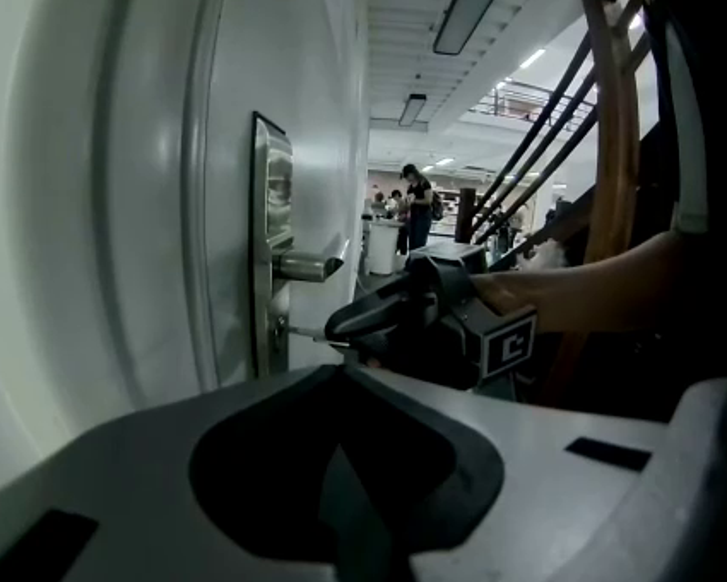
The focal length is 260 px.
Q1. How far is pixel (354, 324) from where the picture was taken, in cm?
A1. Approximately 24.2 centimeters

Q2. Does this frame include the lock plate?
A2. Yep

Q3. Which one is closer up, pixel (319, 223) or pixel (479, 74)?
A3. Pixel (319, 223)

